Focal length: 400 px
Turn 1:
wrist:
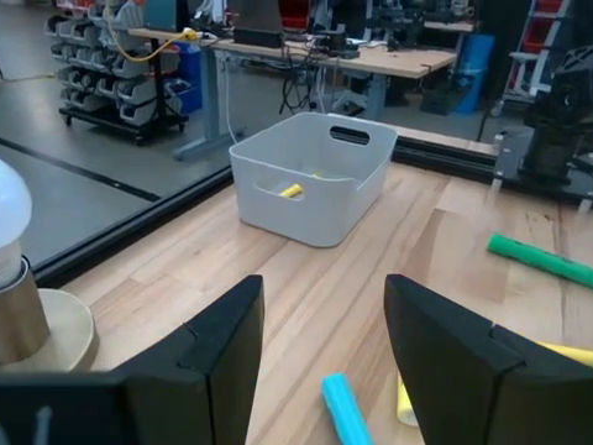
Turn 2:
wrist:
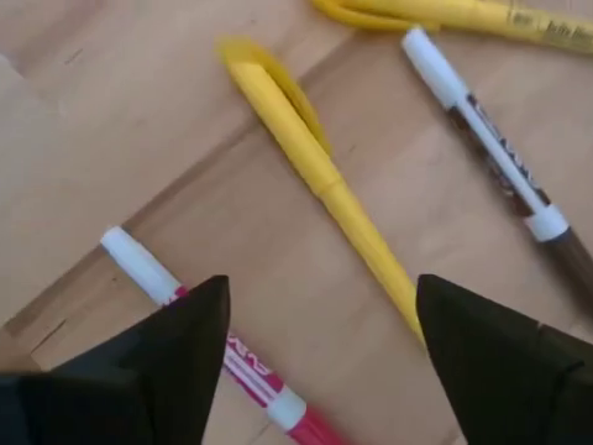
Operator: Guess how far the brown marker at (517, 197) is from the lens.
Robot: 15 cm
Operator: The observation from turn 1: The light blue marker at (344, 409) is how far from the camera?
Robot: 24 cm
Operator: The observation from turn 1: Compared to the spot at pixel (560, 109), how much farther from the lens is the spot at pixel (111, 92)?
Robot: 229 cm
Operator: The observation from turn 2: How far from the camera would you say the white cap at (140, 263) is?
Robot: 14 cm
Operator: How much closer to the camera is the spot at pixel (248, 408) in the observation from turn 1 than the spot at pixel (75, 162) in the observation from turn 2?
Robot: 5 cm
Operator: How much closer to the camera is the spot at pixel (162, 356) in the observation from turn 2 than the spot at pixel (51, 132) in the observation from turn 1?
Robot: 303 cm
